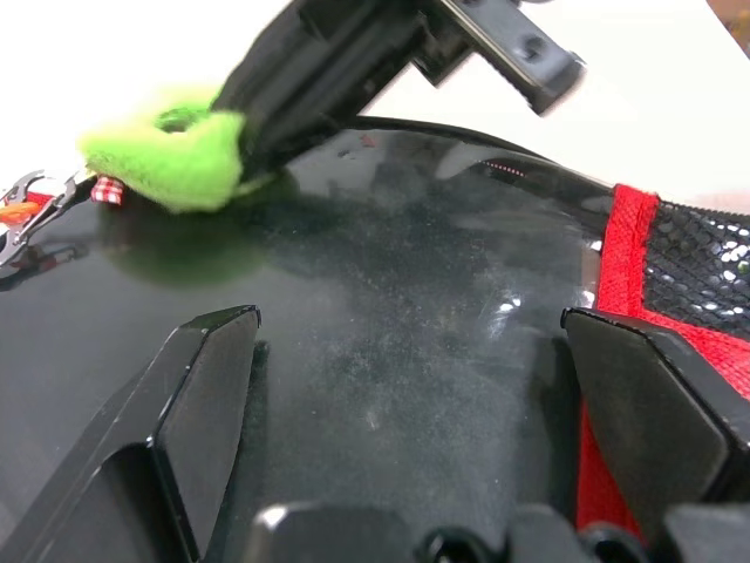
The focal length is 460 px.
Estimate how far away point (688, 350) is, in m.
0.07
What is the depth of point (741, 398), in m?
0.06
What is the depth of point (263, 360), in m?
0.11
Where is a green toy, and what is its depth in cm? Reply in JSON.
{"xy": [172, 153], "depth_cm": 12.7}
